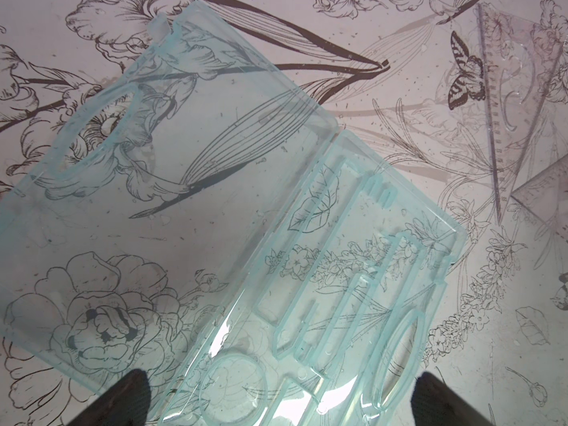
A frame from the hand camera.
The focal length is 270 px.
Check whether the ruler seen at (521, 50) sits less than 0.31 metres away from the jaw tips.
Answer: Nope.
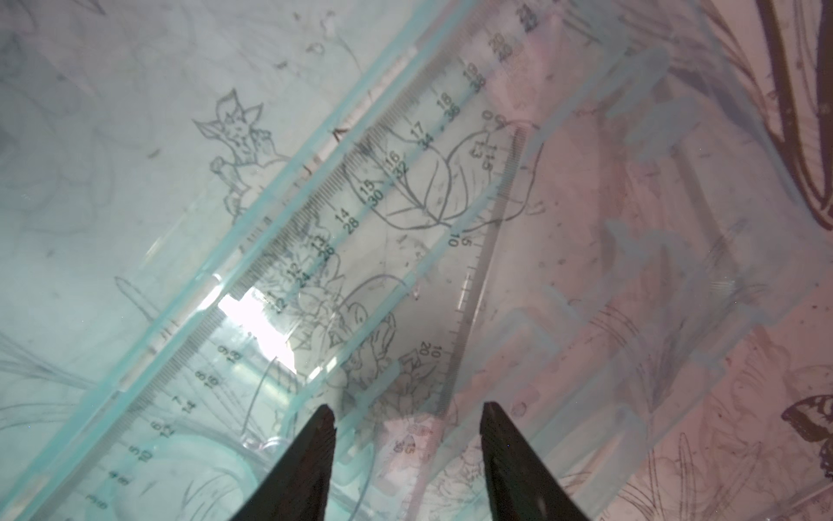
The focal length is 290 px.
Check whether the ruler seen at (310, 315) sits less than 0.03 metres away from the jaw tips.
Answer: Nope.
